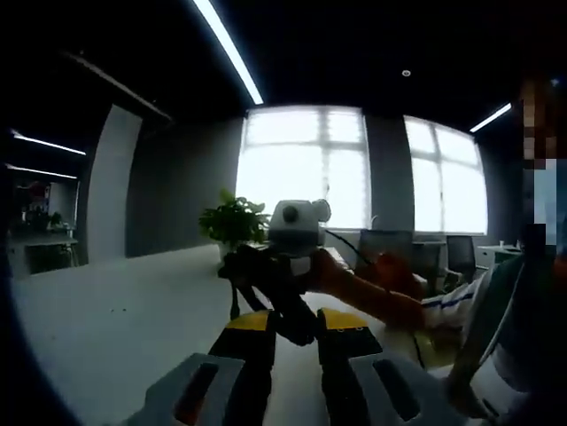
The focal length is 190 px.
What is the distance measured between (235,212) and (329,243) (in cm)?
156.7

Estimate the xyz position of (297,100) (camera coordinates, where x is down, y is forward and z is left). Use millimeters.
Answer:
(-1770, 2354, -81)

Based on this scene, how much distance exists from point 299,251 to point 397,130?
2.77 metres

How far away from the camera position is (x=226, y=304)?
1.356 ft

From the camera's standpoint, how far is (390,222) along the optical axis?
6.987ft

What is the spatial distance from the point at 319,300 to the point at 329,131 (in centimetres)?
236.9

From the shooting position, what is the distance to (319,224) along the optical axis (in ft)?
0.86

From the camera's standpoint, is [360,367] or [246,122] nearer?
[360,367]

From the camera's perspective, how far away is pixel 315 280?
0.28 metres

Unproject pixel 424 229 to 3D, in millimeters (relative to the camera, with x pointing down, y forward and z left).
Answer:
(117, 2067, -1804)

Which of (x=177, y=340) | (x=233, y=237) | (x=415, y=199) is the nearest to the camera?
(x=177, y=340)

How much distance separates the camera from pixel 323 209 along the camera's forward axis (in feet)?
0.95

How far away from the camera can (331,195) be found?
2275 millimetres

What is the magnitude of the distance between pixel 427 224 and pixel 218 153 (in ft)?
9.92

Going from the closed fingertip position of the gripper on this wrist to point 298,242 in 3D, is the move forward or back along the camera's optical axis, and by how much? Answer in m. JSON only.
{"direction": "forward", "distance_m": 0.136}

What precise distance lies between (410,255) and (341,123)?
1940 mm

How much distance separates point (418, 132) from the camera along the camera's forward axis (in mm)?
2106

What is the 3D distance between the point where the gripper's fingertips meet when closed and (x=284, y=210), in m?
0.15

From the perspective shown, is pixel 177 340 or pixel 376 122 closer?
pixel 177 340

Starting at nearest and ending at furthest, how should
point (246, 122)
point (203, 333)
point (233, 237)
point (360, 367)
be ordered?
1. point (360, 367)
2. point (203, 333)
3. point (233, 237)
4. point (246, 122)

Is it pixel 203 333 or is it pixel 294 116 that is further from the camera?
pixel 294 116

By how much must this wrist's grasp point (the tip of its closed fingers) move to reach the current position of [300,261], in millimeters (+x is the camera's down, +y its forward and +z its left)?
(-5, 83, -13)

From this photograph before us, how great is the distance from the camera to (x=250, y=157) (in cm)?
241.7

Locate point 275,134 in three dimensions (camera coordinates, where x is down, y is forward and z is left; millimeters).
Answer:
(-1195, 2396, 219)

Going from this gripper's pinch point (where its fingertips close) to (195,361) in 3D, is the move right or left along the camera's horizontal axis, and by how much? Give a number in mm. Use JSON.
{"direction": "left", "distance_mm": 34}

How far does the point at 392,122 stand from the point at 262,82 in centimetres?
201.5

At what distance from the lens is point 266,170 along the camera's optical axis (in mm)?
2383
